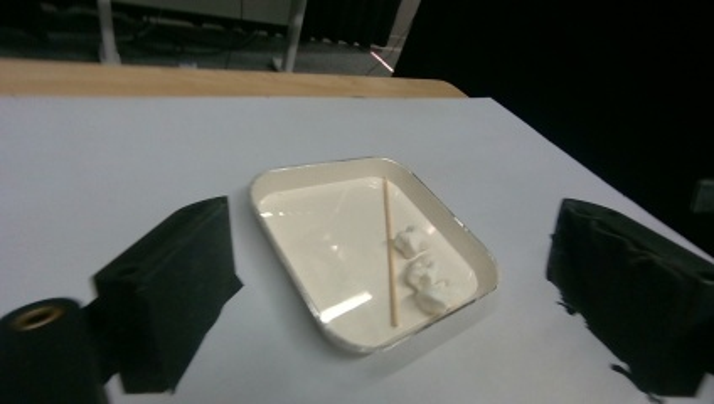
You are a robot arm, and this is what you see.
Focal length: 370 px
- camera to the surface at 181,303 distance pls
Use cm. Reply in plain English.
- Estimated at 6.7 centimetres.
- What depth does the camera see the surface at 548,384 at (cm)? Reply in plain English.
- The camera is 22.9 centimetres from the surface at 548,384.
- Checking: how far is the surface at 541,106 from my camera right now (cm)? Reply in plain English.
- I'd estimate 91.1 centimetres.
